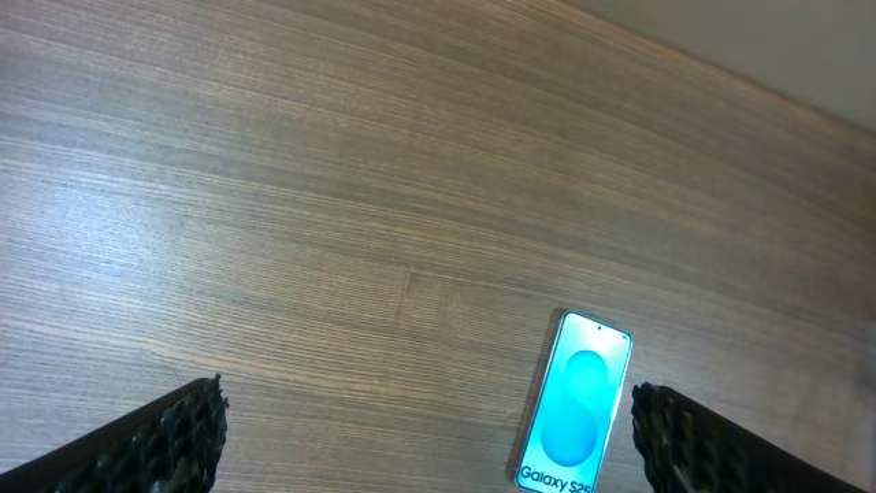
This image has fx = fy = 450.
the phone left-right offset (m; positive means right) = +0.119
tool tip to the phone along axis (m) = 0.210
